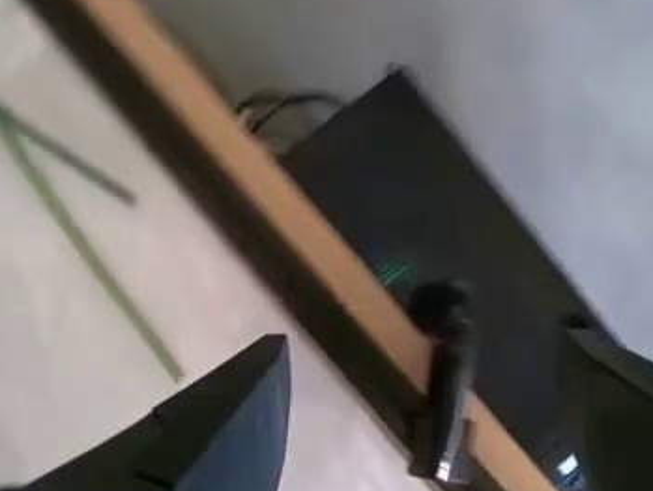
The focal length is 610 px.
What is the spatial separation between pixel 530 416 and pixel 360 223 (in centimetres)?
12.1

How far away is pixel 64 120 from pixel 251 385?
0.252 m

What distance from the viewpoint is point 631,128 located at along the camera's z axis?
0.652 m

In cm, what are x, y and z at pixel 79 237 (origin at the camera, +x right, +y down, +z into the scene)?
(-11.4, -0.4, 28.6)

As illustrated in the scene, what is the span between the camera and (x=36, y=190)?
11.39 inches

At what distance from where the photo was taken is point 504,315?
0.285 metres

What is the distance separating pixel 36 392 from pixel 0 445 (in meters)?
0.027

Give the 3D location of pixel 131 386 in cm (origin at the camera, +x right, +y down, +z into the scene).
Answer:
(-8.7, 6.4, 27.6)

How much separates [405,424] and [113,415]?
0.430 feet

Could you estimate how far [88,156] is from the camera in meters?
0.291

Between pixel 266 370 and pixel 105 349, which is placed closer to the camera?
pixel 266 370

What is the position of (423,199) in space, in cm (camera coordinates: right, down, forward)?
(4.8, -2.2, 29.8)

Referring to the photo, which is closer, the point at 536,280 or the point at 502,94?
the point at 536,280

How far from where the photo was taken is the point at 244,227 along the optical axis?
277mm

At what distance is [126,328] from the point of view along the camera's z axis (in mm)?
280

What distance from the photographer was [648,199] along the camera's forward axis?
2.104 ft

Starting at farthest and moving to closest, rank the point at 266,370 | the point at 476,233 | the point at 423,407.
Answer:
the point at 476,233, the point at 423,407, the point at 266,370

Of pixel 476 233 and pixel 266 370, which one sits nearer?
pixel 266 370

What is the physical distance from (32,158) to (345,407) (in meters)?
0.186

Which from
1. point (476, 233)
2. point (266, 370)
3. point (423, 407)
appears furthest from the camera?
point (476, 233)

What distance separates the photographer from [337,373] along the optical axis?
275 mm

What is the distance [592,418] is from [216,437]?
57 millimetres

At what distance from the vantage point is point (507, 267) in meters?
0.291
